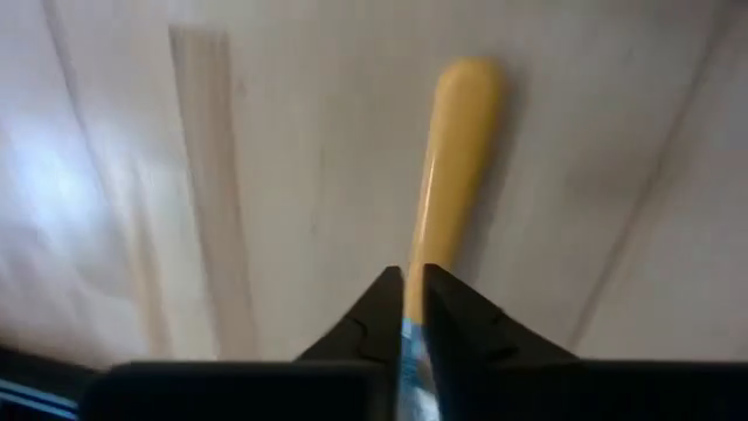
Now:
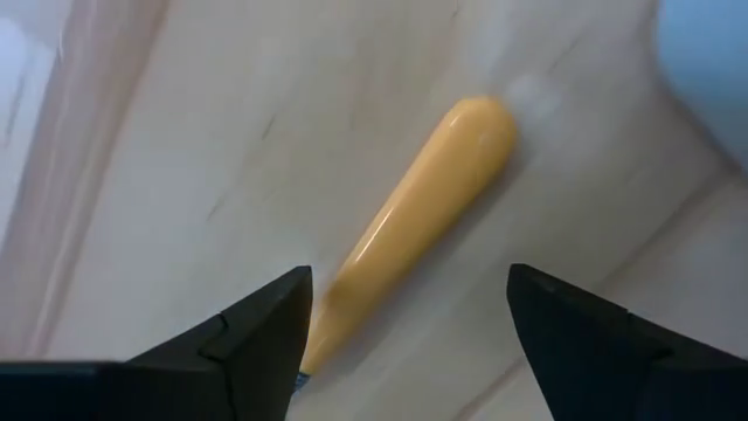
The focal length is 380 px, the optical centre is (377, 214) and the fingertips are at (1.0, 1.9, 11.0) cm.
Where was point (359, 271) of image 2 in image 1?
[429, 235]
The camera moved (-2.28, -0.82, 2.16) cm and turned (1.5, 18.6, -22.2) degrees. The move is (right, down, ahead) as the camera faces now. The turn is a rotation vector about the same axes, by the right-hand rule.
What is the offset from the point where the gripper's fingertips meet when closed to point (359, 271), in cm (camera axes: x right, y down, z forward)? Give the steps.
Same point in image 1: (429, 235)
Lens distortion: small
Without the rotation = (429, 235) rotated by (-1.5, -18.6, 22.2) degrees = (294, 239)
Parallax in x = 294 - 359 = -65 px
Pixels from centre = 294 - 377 = -83 px
Depth = (focal length · move right - pixels from centre · move ahead) / parallax = (380 · (-2.28) - (-83) · 2.16) / (-65) = (-866.4 - (-179.28)) / (-65) = -687.12 / (-65) = 10.6 cm
Right of the camera = (x - centre x) · depth / focal length = (359 - 377) · 10.6 / 380 = -0.5 cm
Down from the camera = (y - centre y) · depth / focal length = (271 - 214) · 10.6 / 380 = 1.6 cm
Offset = (right, down, depth) - fingertips = (-0.5, 1.6, 10.6) - (1.0, 1.9, 11.0) = (-1.5, -0.3, -0.4) cm
If I closed now, would that point be between the fingertips? yes
